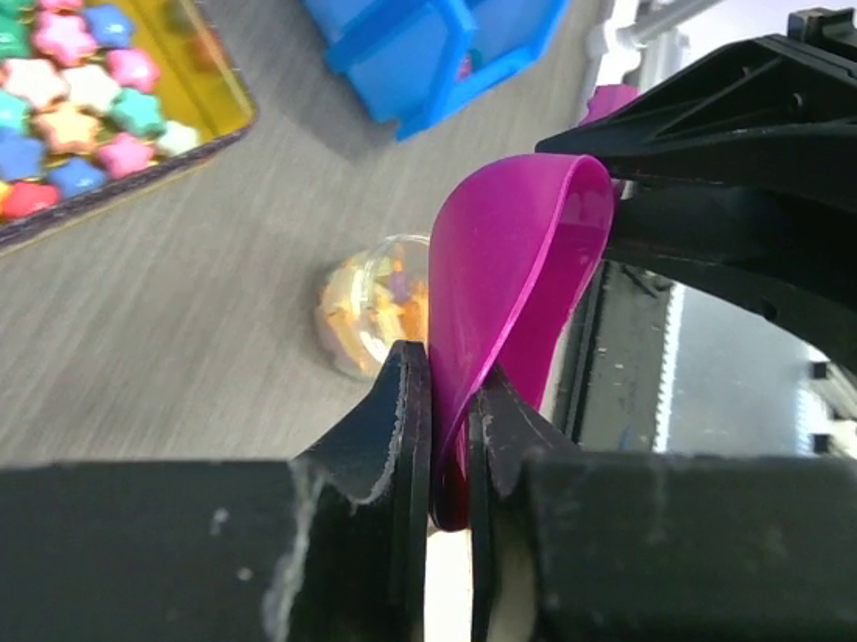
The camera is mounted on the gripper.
Measured left/right from the fingertips, the blue bin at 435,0 sits 0.7 cm left.
Measured left/right from the fingertips, the purple scoop at 518,239 sits 1.5 cm right.
Along the gripper's pointing direction, the purple scoop at 518,239 lies ahead of the fingertips by 0.6 cm.
